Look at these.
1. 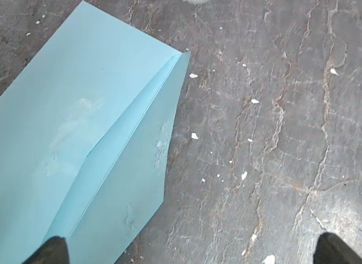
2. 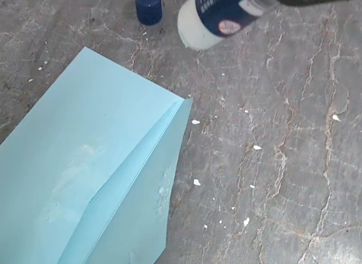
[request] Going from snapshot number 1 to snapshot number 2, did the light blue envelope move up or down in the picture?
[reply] Down.
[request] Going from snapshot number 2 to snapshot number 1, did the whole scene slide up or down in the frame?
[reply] Up.
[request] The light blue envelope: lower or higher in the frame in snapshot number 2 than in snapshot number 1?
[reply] Lower.
